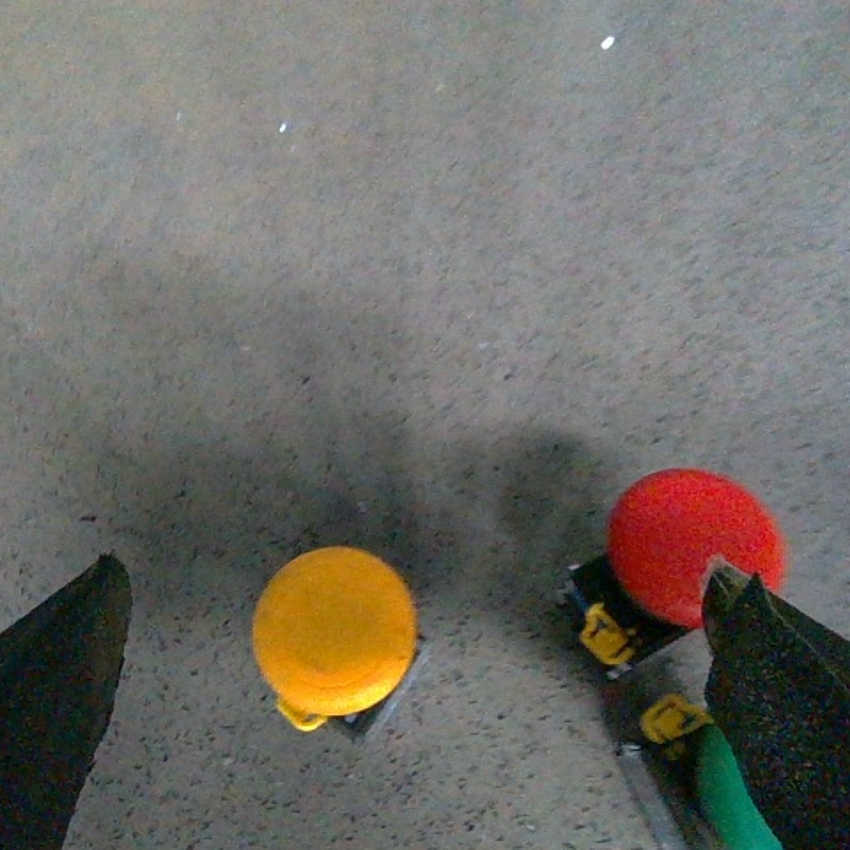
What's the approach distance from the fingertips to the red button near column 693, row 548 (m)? That'd be 0.05 m.
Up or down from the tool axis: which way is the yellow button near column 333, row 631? The gripper should go down.
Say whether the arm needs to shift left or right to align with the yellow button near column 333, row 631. Left, that's it.
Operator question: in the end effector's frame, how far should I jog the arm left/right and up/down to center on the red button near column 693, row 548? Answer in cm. It's 7 cm right and 4 cm down in the gripper's frame.
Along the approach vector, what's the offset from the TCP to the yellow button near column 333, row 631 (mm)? Estimated 33 mm.
